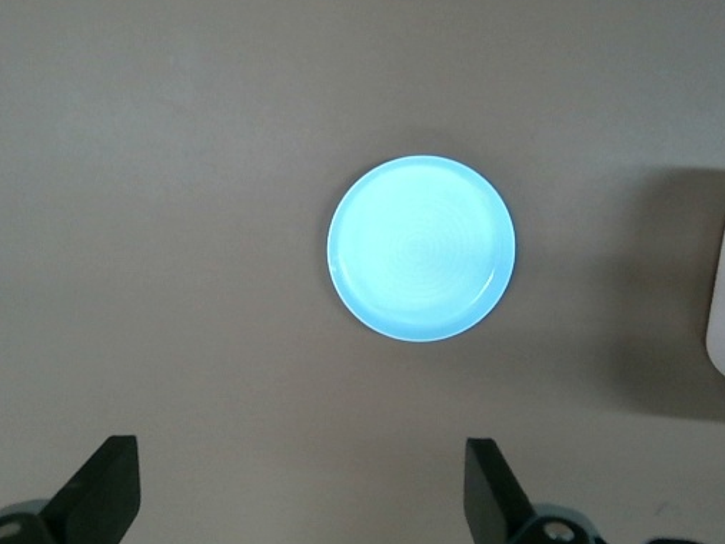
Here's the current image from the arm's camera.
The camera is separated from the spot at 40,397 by 23.4 inches.
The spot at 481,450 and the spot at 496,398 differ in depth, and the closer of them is the spot at 481,450.
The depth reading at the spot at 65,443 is 23.8 inches.
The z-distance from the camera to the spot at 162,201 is 22.2 inches.
